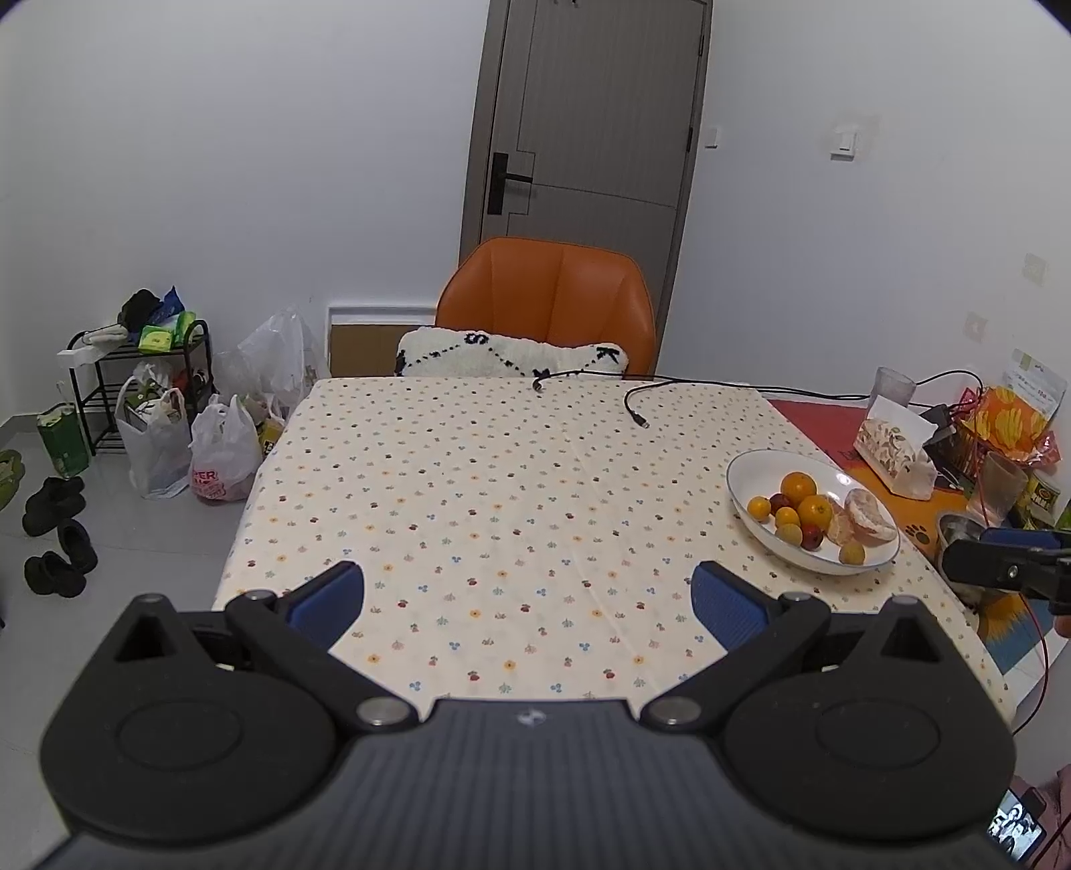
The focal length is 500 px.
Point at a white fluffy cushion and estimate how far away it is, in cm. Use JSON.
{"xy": [433, 351], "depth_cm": 98.7}
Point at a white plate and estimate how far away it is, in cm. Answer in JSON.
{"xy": [756, 472], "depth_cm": 51.3}
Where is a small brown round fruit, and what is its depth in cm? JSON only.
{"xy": [760, 506], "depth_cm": 45.6}
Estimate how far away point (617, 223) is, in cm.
179.8
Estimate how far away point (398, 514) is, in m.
0.424
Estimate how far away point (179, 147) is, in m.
1.237
